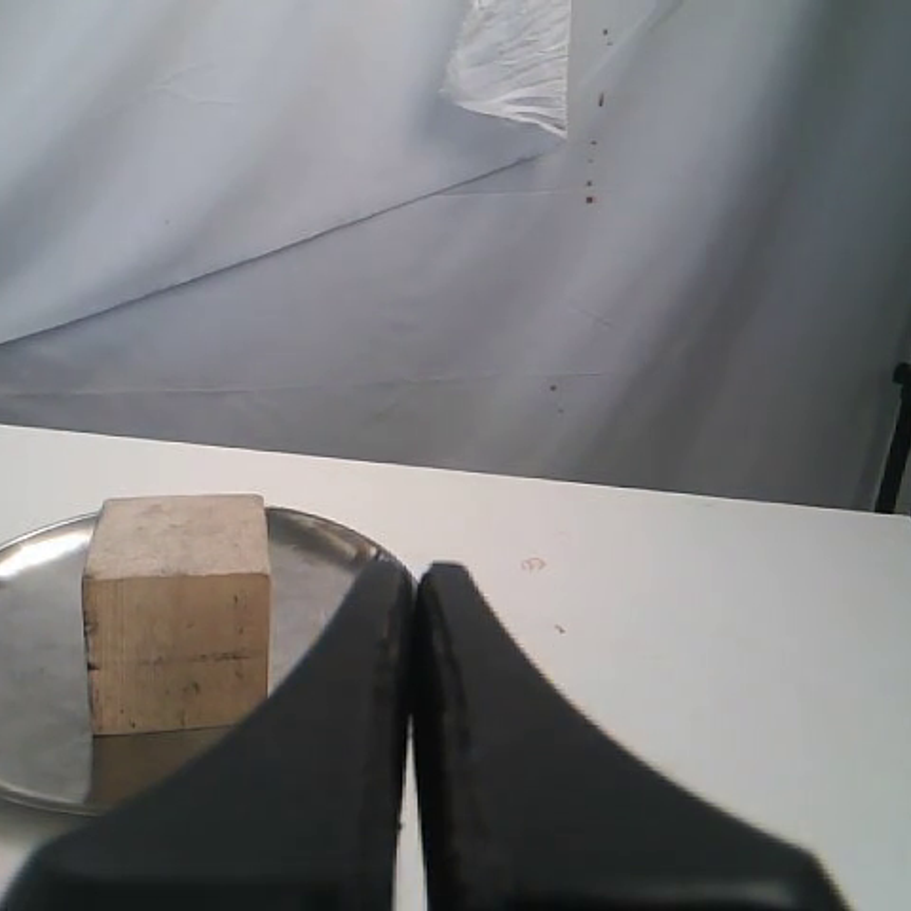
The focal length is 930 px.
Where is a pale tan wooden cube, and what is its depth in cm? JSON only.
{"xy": [177, 579], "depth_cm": 40.0}
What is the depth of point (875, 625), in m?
0.552
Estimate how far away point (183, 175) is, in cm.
116.2
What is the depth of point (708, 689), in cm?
48.5
